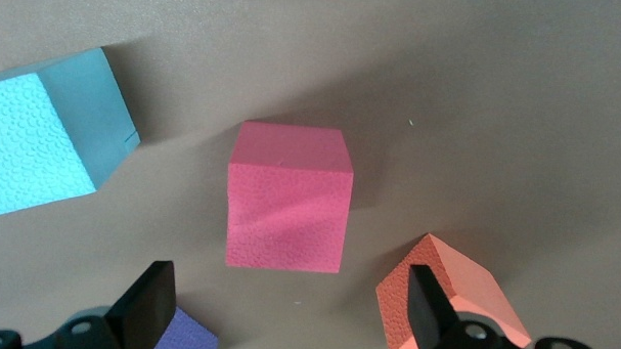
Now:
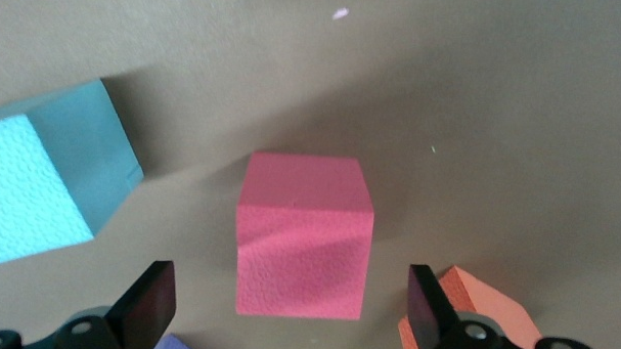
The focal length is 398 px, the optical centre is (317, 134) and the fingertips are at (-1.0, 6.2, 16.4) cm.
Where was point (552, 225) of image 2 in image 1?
[520, 197]
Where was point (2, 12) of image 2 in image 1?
out of view
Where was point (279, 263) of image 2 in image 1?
[266, 218]
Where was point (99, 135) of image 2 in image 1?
[101, 100]
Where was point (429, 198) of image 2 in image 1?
[406, 168]
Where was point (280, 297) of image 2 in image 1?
[267, 250]
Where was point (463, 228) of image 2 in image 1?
[437, 198]
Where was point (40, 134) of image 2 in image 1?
[49, 92]
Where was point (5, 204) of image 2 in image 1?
[14, 157]
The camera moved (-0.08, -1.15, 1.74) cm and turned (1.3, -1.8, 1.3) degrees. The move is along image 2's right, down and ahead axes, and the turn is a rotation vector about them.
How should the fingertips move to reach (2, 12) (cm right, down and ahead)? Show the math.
Same point in image 1: out of view, so can't triangulate
Depth by eye ≈ 19.3 cm
Right of the camera ≈ -15.4 cm
Down from the camera ≈ -6.0 cm
From the fingertips = (right, down, depth) - fingertips = (-15.4, -6.0, 19.3) - (-1.0, 6.2, 16.4) = (-14.4, -12.2, 2.9) cm
Would closing now pinch that exact spot? no
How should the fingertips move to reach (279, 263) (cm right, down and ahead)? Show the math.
Same point in image 1: (266, 218)
Lens distortion: small
Without the rotation = (266, 218) rotated by (-1.3, 1.8, -1.3) degrees = (280, 228)
Shift in y = 228 - 263 = -35 px
Pixels from centre = 228 - 134 = 94 px
Depth = (focal length × move down - pixels from centre × move ahead) / shift = (398 × (-1.15) - 94 × 1.74) / (-35) = (-457.7 - 163.56) / (-35) = -621.26 / (-35) = 17.8 cm
Right of the camera = (x - centre x) × depth / focal length = (279 - 317) × 17.8 / 398 = -1.7 cm
Down from the camera = (y - centre y) × depth / focal length = (263 - 134) × 17.8 / 398 = 5.8 cm
From the fingertips = (right, down, depth) - fingertips = (-1.7, 5.8, 17.8) - (-1.0, 6.2, 16.4) = (-0.7, -0.4, 1.4) cm
Would closing now pinch that exact spot? maybe
